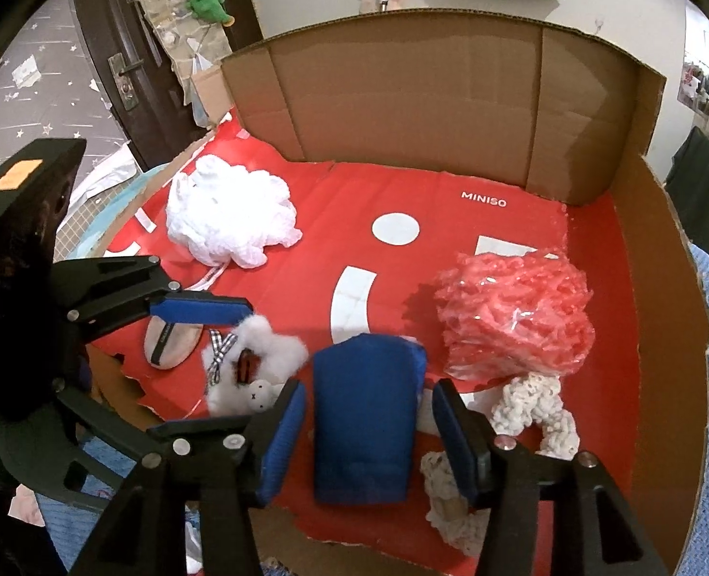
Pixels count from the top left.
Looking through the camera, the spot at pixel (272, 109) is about 241 mm away.
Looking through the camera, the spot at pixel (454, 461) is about 76 mm away.
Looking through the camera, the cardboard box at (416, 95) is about 182 mm away.
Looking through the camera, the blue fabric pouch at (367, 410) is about 116 mm away.
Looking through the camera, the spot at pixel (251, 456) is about 69 mm away.
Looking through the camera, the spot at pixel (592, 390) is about 100 mm away.
